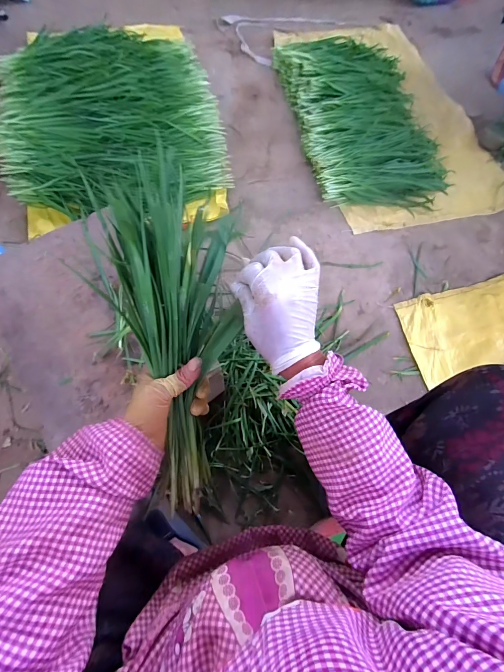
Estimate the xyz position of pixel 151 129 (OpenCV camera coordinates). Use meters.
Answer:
(-0.283, -0.584, 0.877)

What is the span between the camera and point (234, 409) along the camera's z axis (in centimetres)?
67.4

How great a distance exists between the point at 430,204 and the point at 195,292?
3.019 feet

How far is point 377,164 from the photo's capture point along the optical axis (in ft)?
2.999

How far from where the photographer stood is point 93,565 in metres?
0.269

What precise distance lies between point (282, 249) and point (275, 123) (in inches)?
37.13

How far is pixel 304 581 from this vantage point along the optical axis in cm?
28.6

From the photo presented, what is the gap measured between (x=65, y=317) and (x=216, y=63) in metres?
1.162

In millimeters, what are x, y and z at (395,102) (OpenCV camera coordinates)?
(473, -768, 1020)

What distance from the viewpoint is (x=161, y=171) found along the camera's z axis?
89.4 cm

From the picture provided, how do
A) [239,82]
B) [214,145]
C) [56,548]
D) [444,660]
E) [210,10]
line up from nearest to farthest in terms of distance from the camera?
[444,660] < [56,548] < [214,145] < [239,82] < [210,10]

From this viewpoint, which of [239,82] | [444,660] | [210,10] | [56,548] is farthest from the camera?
[210,10]

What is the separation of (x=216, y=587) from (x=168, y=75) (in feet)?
4.469

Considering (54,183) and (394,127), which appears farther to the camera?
(394,127)

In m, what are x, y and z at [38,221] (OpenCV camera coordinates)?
(-0.597, -0.321, 0.869)

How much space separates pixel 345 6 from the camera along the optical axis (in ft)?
4.359

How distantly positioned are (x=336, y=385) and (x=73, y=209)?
2.900 ft

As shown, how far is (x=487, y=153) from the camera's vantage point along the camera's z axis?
3.304 ft

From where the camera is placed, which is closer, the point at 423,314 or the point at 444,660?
the point at 444,660

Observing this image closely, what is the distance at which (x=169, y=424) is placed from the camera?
1.138 ft

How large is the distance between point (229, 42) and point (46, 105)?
76.9cm

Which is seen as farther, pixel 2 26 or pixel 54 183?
pixel 2 26

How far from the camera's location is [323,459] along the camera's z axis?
319 mm
